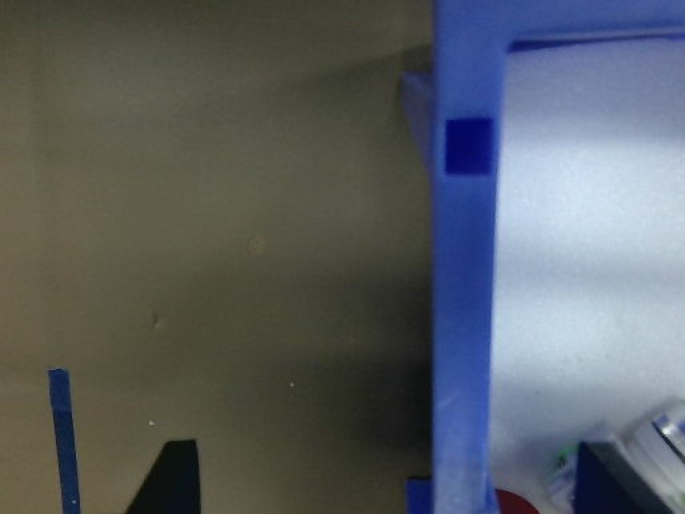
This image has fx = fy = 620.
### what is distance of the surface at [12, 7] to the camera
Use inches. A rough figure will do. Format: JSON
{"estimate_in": 8}

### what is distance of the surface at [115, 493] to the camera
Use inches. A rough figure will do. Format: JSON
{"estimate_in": 10}

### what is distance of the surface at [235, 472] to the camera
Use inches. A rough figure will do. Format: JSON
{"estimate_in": 10}

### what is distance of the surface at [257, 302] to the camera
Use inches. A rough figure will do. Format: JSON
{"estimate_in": 9}

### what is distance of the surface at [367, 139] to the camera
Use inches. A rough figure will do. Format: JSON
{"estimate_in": 8}

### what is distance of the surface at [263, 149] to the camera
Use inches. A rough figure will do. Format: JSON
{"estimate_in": 8}

